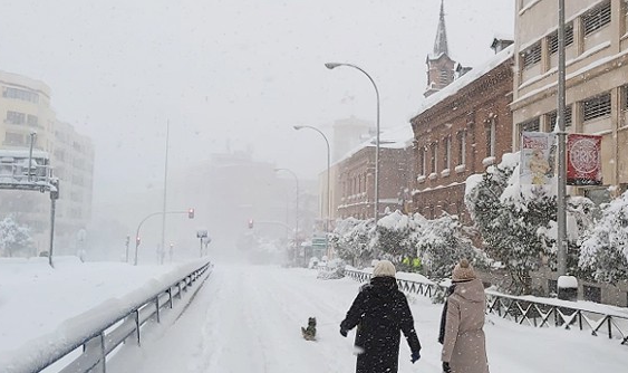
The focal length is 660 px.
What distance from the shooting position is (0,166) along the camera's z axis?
163 ft

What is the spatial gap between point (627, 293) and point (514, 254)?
4886mm

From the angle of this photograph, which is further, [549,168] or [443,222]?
[443,222]

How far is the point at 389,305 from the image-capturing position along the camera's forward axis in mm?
6637

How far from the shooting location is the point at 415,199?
43.1 m

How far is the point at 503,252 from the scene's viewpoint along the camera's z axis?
16.8 metres

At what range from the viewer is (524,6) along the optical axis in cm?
2757

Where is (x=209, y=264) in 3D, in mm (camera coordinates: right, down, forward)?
(-6992, 5171, 44148)

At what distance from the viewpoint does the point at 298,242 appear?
76.3 meters

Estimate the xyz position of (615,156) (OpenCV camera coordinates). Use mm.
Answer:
(9242, -907, 20334)

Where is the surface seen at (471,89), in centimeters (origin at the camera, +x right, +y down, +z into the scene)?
(789, -484, 3323)

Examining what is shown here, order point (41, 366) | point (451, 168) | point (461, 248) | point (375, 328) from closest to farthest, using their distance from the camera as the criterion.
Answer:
point (41, 366), point (375, 328), point (461, 248), point (451, 168)

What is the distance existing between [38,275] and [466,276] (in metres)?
34.6

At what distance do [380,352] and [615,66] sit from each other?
17126mm

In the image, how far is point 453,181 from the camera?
3614 cm

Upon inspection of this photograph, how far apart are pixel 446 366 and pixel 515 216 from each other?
411 inches

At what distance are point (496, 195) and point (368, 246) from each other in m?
13.2

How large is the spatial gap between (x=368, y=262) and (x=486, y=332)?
2640cm

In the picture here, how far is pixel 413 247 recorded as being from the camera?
28.4 metres

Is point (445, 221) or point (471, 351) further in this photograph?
point (445, 221)

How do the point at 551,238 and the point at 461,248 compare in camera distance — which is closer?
the point at 551,238

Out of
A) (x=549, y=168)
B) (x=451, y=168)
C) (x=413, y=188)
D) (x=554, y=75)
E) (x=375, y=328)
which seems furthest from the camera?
(x=413, y=188)

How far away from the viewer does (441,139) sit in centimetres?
3892
